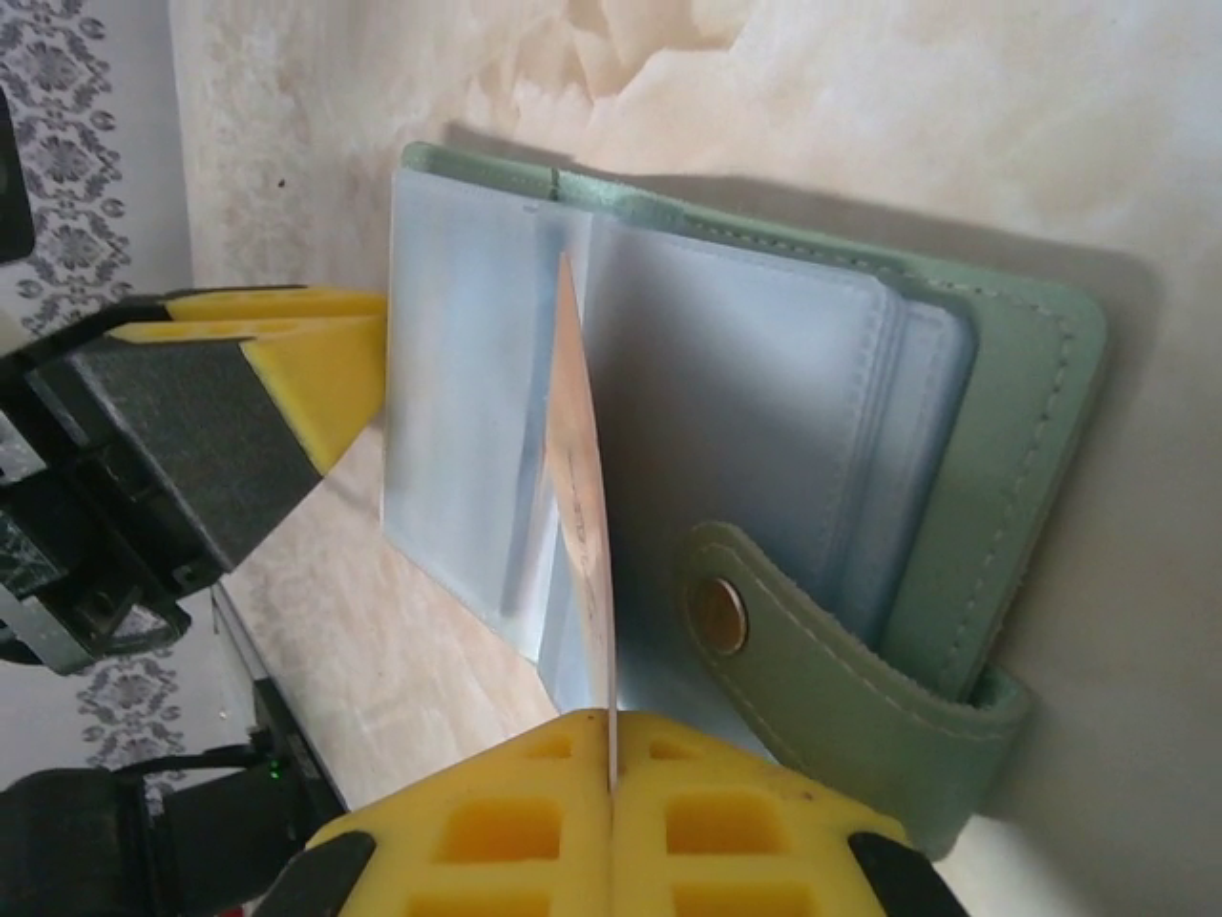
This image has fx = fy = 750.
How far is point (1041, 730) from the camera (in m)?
0.082
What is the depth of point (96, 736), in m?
0.606
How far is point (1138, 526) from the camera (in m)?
0.072
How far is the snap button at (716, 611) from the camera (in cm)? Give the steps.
Physical size ≈ 1.0 cm
Opposite edges: (705, 579), (731, 655)
Apparent size = √((731 − 705)² + (655 − 579)²) = 80 px
Distance from the camera = focal length × physical size ÷ apparent size = 750 × 1.0 ÷ 80 = 9.4 cm
